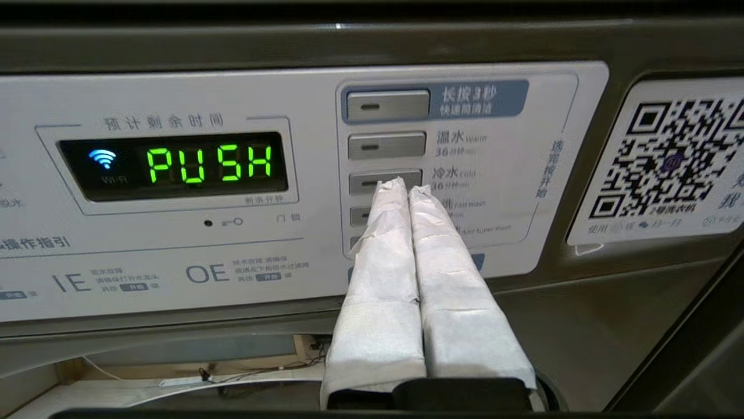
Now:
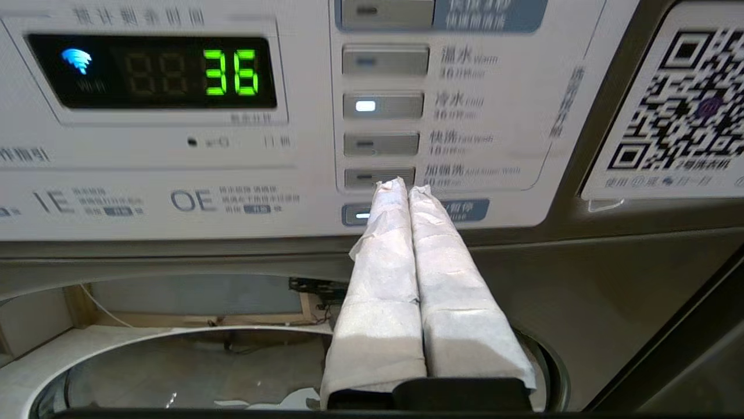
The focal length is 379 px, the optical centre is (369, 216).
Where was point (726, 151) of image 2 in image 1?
[692, 197]
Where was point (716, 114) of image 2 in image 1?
[679, 168]
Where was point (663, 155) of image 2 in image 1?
[637, 203]
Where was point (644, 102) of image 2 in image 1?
[616, 161]
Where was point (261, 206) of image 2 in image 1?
[272, 274]
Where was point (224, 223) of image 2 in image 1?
[236, 291]
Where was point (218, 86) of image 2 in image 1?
[233, 174]
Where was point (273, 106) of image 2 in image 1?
[285, 188]
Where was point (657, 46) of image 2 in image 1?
[623, 117]
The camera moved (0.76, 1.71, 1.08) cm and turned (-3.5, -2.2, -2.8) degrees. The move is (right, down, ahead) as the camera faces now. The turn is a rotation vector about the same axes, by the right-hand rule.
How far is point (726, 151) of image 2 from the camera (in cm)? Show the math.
Same point in image 1: (692, 197)
Lens distortion: too large to triangulate
Depth by eye ~ 16.8 cm
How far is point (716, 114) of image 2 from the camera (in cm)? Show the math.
Same point in image 1: (679, 168)
Lens distortion: small
Without the rotation = (679, 168) rotated by (3.5, 2.2, 2.8) degrees = (710, 159)
Disparity in y = 159 - 114 = 45 px
Pixels from centre = 159 - 216 = -57 px
Depth = (focal length * move down - pixels from centre * move ahead) / disparity = (379 * 1.71 - (-57) * 1.08) / 45 = (648.09 - (-61.56)) / 45 = 709.65 / 45 = 15.8 cm
